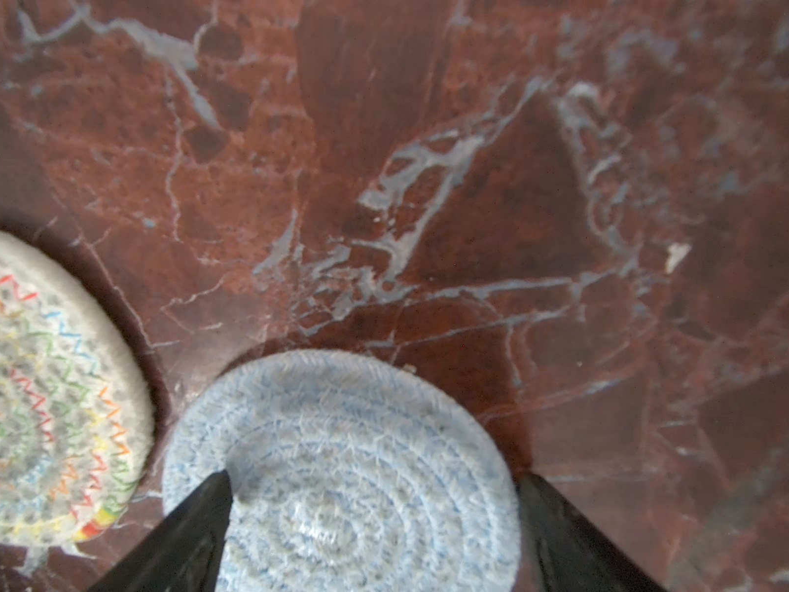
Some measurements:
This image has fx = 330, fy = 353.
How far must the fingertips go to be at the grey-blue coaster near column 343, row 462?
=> around 1.2 cm
